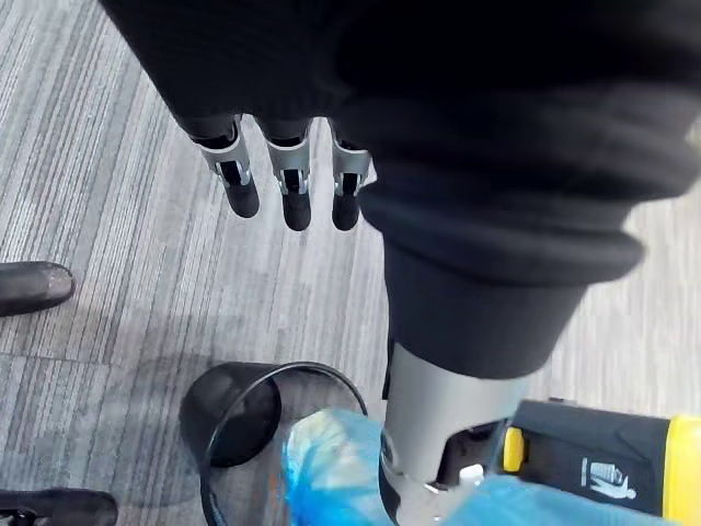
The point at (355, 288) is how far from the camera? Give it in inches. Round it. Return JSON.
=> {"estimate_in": 28}
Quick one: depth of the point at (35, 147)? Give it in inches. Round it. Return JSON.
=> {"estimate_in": 18}
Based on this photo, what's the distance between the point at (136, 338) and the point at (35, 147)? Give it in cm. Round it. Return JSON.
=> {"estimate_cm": 30}
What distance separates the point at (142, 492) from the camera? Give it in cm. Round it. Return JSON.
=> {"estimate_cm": 49}
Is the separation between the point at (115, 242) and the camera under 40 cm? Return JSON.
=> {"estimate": false}
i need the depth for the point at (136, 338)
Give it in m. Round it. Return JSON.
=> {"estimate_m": 0.50}
